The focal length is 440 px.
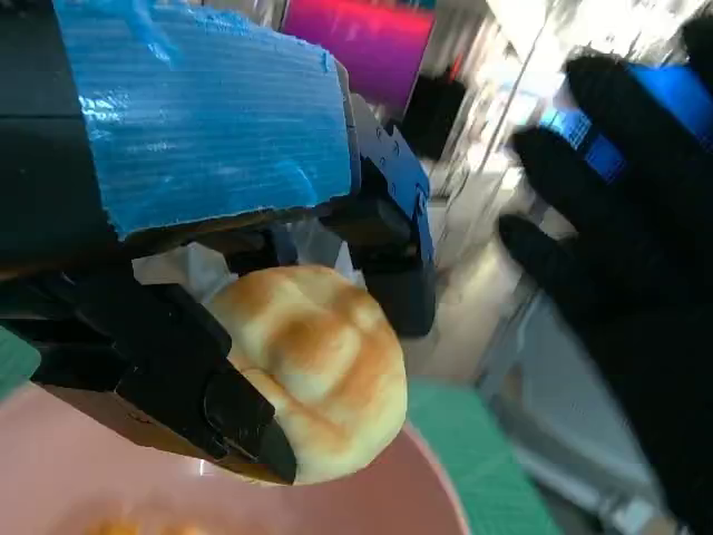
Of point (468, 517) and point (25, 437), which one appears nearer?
point (25, 437)

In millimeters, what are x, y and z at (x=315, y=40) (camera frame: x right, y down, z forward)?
(-123, -720, 1363)

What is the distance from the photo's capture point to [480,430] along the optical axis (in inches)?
16.20

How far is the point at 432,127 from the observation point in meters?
1.456

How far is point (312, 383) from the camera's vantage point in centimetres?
12.2

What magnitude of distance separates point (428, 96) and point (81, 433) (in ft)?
4.718

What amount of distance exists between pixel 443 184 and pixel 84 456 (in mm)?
1539

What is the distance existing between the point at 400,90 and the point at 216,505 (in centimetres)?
128.8

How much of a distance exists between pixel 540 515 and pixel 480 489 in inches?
1.95

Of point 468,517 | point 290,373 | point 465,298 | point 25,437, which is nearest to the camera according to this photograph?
point 290,373

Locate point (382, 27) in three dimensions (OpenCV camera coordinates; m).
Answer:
(0.082, -0.723, 1.291)

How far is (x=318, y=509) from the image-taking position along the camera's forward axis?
9.42 inches

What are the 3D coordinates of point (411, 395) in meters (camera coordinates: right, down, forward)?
(0.055, 0.122, 0.428)

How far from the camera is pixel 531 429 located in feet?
3.145

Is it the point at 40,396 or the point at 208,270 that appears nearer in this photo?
the point at 40,396

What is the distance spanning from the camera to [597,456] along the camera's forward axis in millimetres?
902

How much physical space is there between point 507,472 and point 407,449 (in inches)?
7.27

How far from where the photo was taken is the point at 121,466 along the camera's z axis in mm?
213

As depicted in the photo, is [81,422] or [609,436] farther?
[609,436]

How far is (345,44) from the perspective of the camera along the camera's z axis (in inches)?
52.51

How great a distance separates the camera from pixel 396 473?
232mm

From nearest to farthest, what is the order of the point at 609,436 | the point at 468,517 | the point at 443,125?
1. the point at 468,517
2. the point at 609,436
3. the point at 443,125

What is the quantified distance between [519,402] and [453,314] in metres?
0.977
